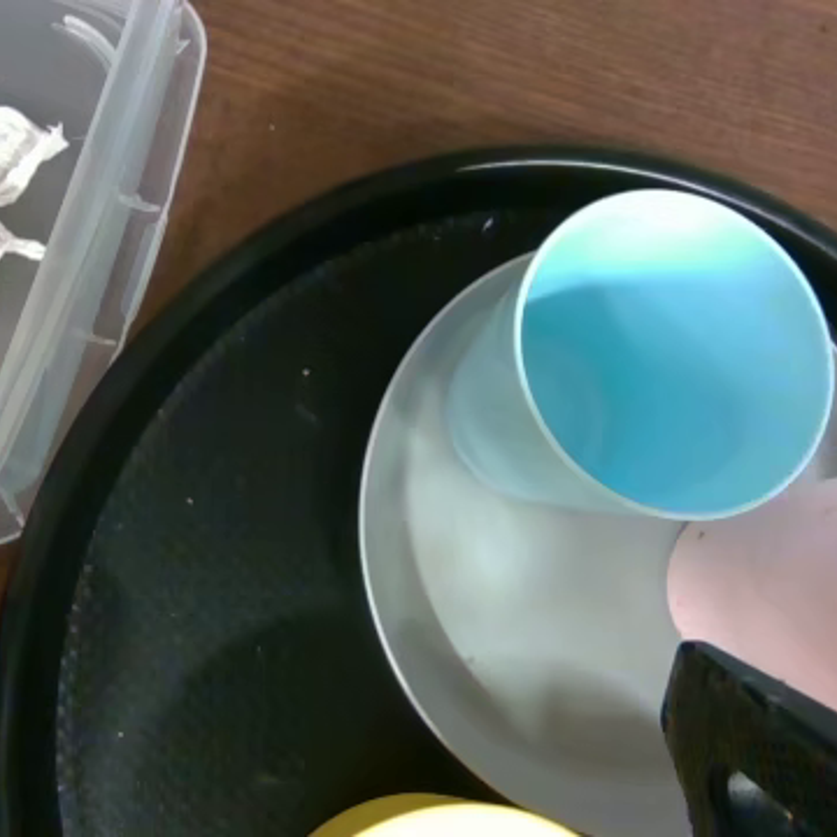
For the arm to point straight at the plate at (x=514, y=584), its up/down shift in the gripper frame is 3.3 in down.
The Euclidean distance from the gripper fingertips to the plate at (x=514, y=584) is 6.6 in.
